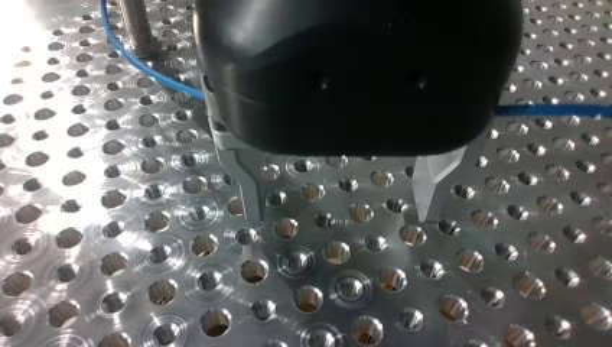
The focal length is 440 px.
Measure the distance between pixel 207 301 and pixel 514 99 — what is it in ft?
0.559

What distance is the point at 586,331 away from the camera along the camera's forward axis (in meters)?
0.134

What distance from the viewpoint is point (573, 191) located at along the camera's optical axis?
17.3cm

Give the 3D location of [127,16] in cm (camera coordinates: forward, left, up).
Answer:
(20.7, 8.6, 8.0)

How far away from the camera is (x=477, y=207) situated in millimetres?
165

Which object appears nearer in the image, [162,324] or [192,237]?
[162,324]

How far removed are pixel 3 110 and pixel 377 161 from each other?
16.4 cm

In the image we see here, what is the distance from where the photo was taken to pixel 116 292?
5.37 inches

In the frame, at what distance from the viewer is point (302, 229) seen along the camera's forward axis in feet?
0.509

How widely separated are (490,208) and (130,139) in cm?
14.6

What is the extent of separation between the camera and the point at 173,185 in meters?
0.167

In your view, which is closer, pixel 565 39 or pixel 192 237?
pixel 192 237

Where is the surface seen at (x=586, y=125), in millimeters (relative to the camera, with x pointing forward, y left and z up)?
(201, -126, 28)

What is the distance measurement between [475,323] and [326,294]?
4.6 centimetres

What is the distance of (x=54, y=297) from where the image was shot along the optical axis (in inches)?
5.29

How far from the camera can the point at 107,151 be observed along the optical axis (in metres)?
0.178

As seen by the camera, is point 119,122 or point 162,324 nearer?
point 162,324
